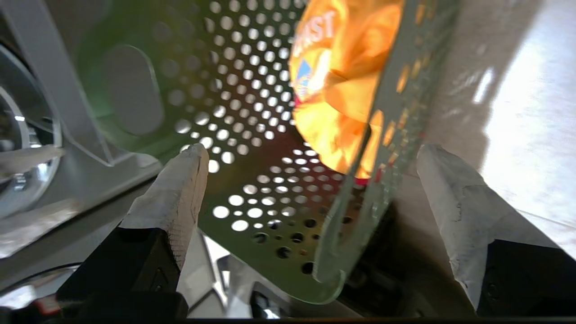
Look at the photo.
Operator: Say the depth of the spot at column 260, row 123. (in millimeters) Digits only.
Robot: 488
Operator: How far is the spot at column 342, row 88 from where the picture was taken in millimeters? Digits only.
Robot: 253
Operator: Of the spot at column 373, row 35 and the spot at column 437, row 114, which sits deeper in the scene?
Robot: spot at column 437, row 114
Operator: Which is farther from the spot the photo was taken from, the spot at column 200, row 297 or the spot at column 399, row 250?
Robot: spot at column 200, row 297
